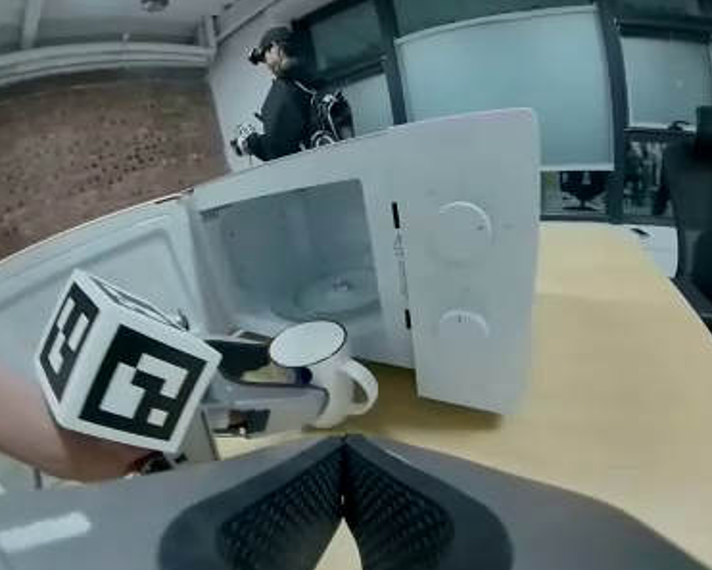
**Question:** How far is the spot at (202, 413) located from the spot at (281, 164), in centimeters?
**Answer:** Roughly 23.7 centimeters.

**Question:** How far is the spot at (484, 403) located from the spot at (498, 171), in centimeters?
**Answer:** Roughly 18.9 centimeters.

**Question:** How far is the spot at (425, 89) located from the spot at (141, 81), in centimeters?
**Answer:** Roughly 263.4 centimeters.

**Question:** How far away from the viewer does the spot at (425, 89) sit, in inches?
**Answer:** That's 80.7 inches.

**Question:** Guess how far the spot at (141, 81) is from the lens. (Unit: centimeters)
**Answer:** Looks like 209.8 centimeters.

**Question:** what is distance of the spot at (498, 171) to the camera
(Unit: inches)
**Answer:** 6.3 inches from the camera.

